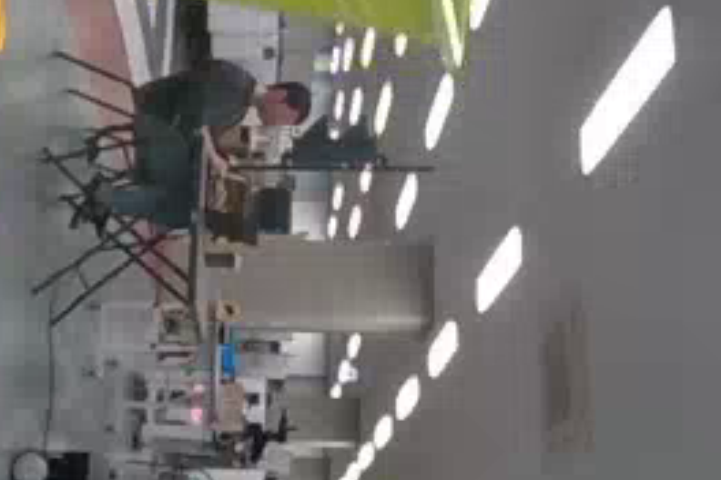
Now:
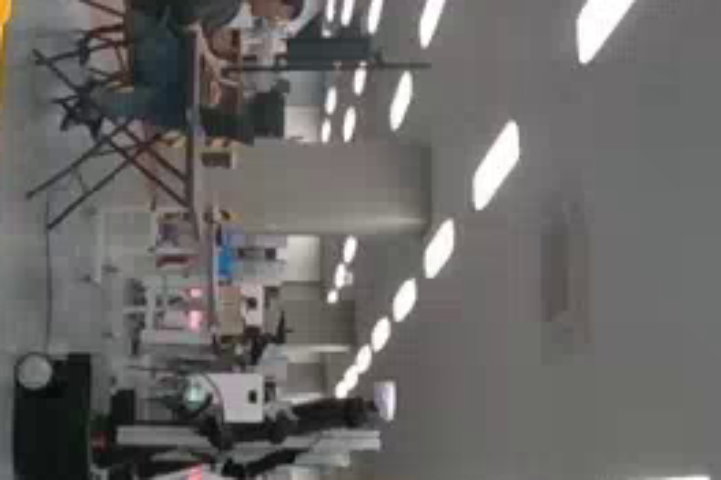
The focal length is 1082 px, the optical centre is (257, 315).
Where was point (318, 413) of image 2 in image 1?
out of view
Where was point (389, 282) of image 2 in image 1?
[391, 381]
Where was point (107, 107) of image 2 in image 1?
[114, 205]
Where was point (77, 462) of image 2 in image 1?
out of view
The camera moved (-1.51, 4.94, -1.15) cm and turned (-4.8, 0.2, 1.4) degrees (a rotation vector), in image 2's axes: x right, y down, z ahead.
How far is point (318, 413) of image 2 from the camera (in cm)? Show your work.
In image 1: out of view, so can't triangulate
Depth by eye ≈ 461.8 cm
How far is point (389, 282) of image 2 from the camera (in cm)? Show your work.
In image 1: (391, 381)
Lens distortion: small
Corrected for the turn = (391, 381) rotated by (4.8, -0.2, -1.4) degrees = (387, 287)
Parallax in y = 287 - 282 = 5 px, too small to triangulate
Depth by eye ≈ 898.1 cm
